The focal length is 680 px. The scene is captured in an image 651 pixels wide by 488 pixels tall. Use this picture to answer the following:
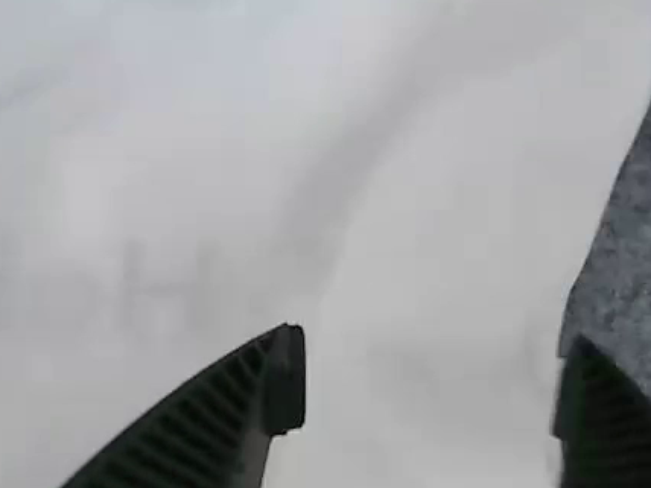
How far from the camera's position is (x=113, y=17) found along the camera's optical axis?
14.6cm

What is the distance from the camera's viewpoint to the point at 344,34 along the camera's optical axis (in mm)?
151

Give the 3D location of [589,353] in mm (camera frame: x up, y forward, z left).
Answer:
(-19, 114, -45)

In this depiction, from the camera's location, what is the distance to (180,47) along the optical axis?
149 millimetres

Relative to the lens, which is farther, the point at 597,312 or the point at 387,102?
the point at 597,312

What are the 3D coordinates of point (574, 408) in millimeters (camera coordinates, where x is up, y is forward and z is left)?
(-25, 104, -38)

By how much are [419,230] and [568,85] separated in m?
0.05

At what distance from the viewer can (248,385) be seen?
11.5 centimetres

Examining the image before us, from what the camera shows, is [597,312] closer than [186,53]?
No

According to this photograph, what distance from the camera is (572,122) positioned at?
0.16m

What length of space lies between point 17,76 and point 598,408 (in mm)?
127

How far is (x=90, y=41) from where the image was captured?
0.15 m

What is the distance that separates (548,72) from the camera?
0.16 metres

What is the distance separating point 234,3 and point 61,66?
3.9 cm

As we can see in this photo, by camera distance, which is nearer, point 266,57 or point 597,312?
point 266,57

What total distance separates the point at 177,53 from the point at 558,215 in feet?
0.32

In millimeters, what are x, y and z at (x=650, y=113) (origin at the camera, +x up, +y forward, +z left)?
(32, 162, -78)

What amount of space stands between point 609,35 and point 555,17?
14mm

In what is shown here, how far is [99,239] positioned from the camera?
145mm

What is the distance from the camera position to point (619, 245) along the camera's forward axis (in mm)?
170

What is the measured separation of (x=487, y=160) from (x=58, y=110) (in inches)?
3.64
